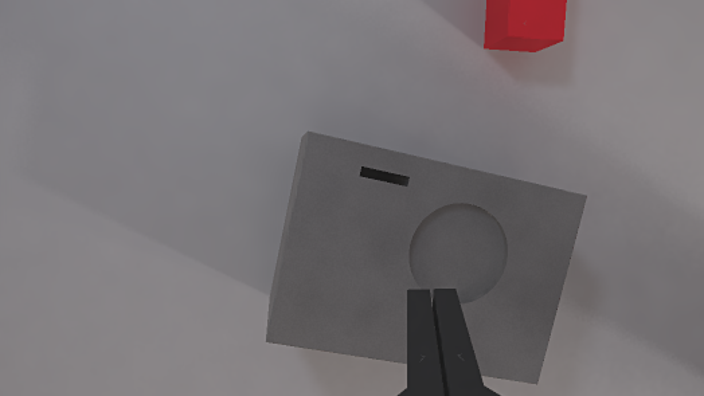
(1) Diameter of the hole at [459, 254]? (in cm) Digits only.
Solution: 4
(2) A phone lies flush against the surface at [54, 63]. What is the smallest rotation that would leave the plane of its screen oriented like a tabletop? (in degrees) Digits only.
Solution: 0
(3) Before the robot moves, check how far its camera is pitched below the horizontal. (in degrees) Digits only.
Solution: 82
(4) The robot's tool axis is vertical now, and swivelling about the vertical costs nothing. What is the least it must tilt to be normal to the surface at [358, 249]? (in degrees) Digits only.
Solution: 0
